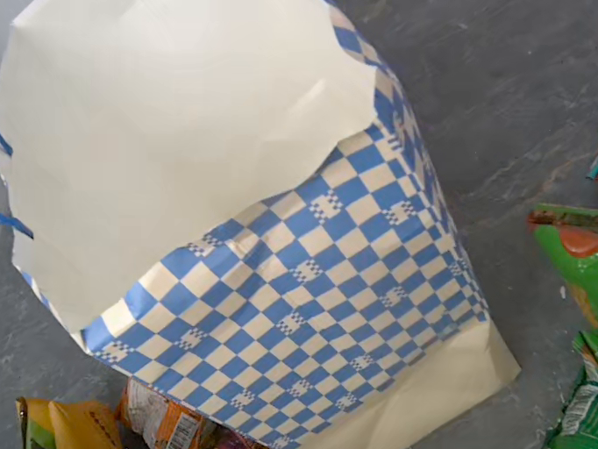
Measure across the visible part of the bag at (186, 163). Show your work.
Actual span ≈ 19.1 cm
Opposite edges: (29, 284), (358, 34)
Span in the image = √((358 - 29)² + (284 - 34)²) = 413 px
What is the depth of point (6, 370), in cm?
74.5
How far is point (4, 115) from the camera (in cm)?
31.1
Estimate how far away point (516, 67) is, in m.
0.51
